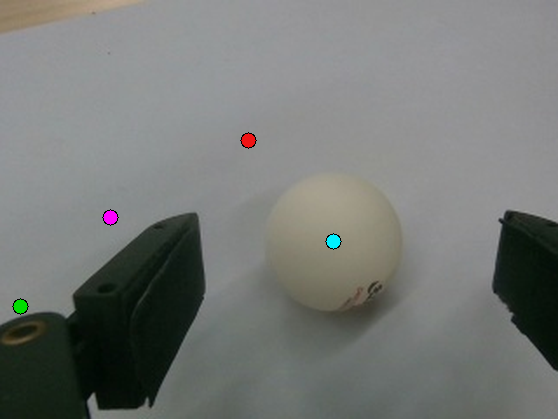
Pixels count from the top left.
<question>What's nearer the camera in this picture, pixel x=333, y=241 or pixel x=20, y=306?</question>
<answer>Pixel x=333, y=241.</answer>
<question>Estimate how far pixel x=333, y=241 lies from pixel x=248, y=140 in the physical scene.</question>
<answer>~78 mm.</answer>
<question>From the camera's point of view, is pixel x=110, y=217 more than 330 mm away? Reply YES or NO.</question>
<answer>NO.</answer>
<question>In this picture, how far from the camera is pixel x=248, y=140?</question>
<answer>~160 mm.</answer>
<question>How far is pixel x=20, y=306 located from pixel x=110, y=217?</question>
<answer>~37 mm.</answer>
